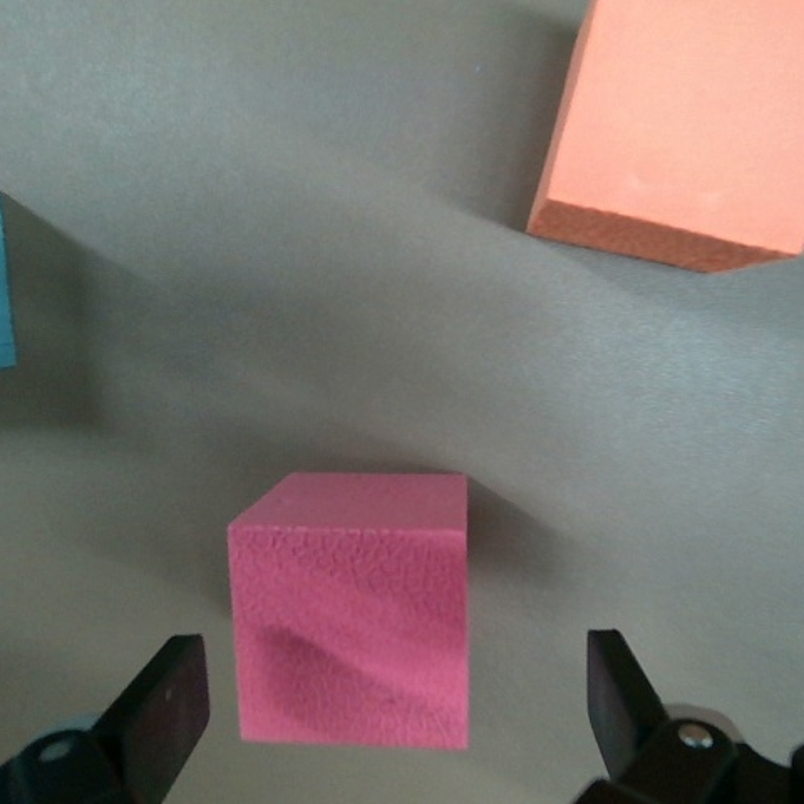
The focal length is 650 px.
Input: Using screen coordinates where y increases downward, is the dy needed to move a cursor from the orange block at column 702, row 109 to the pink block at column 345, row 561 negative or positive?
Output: Positive
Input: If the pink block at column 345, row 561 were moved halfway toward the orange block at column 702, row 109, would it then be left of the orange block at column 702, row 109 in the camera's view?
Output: Yes
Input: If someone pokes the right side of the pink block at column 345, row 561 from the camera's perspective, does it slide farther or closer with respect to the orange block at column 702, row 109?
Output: Farther
